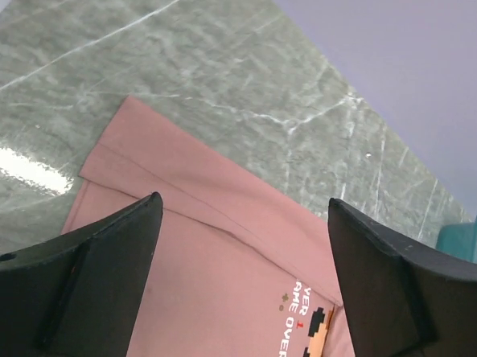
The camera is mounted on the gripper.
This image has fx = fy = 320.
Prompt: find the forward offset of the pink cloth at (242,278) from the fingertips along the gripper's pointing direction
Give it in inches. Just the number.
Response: 2.1

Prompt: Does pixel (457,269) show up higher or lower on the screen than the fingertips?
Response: lower

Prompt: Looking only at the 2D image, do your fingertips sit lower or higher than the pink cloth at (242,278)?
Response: higher

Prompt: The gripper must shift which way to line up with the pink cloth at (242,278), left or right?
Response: left

